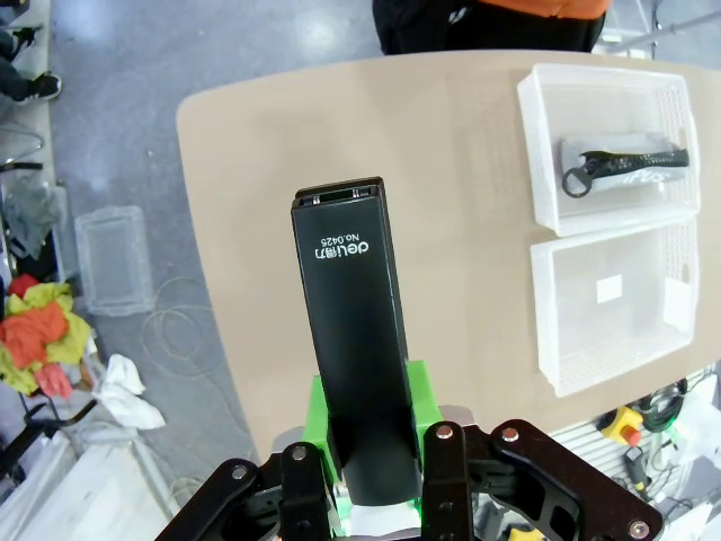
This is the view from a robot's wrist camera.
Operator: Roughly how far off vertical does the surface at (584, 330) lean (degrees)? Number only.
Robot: 90
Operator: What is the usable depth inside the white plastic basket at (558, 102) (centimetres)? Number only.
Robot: 7.1
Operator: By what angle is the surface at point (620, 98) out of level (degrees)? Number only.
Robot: 1
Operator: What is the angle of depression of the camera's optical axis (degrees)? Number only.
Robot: 78
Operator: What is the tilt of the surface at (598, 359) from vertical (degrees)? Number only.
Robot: 7
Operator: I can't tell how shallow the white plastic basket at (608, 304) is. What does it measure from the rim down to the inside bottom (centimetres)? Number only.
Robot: 7.0
